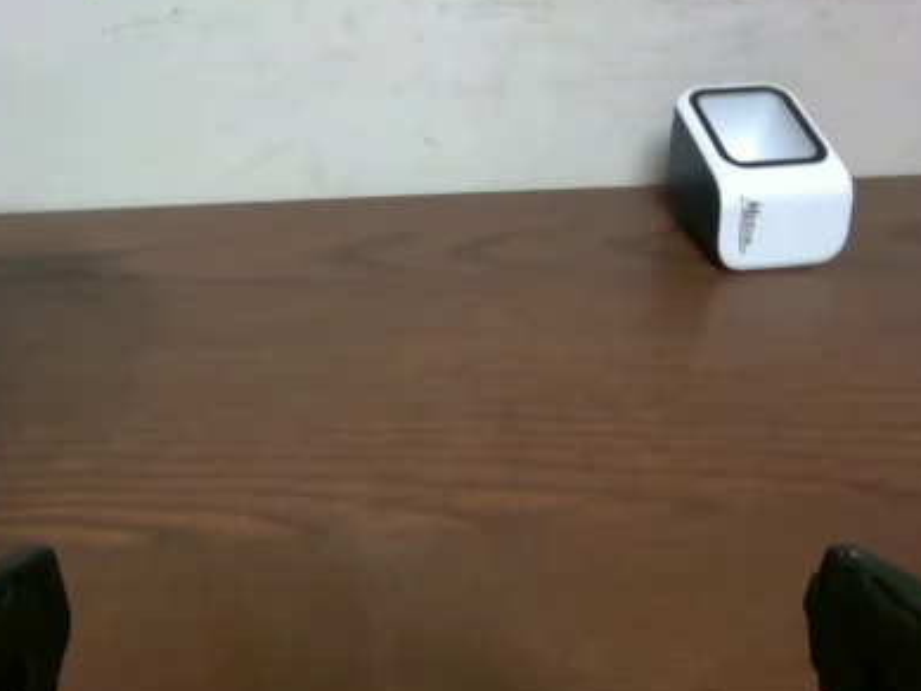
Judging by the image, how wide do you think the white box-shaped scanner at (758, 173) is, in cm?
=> 11.8 cm
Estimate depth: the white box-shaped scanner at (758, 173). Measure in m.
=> 0.476 m
